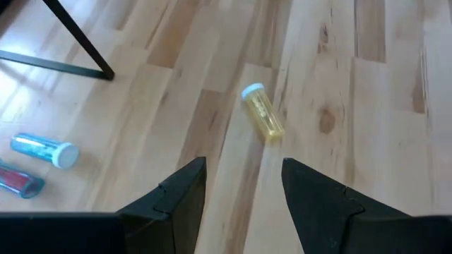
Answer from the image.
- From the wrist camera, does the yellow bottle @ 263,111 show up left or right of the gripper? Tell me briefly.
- The yellow bottle @ 263,111? right.
